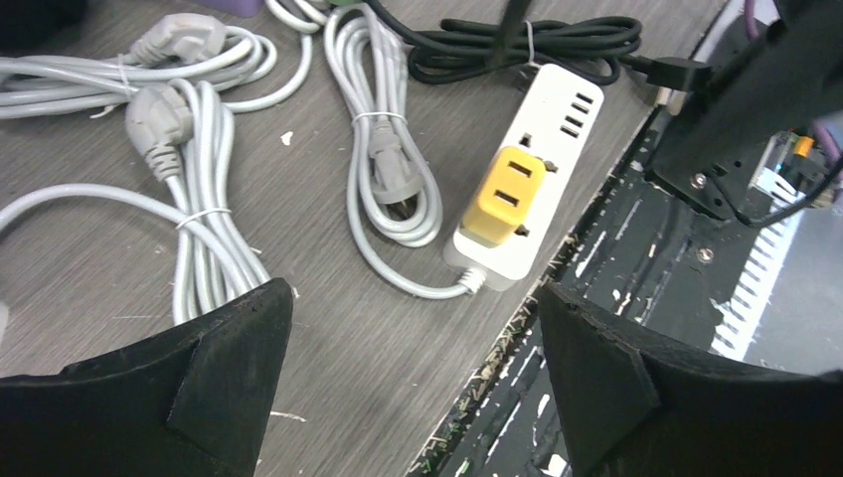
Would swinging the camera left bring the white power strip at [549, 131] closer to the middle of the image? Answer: No.
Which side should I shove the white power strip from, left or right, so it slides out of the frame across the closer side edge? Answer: Left.
